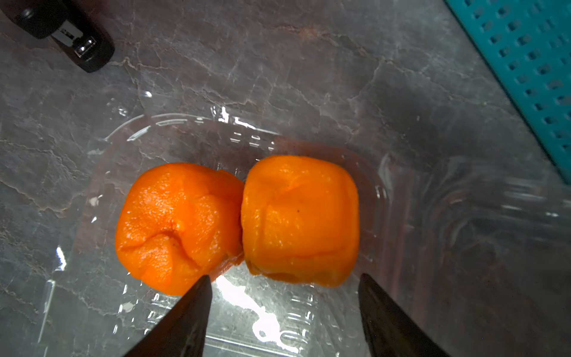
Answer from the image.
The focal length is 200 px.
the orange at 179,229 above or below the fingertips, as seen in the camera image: above
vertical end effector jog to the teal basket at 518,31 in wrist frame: 0.11 metres up
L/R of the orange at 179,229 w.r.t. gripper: left
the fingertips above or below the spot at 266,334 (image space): above
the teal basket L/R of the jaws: right
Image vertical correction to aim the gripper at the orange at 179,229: up
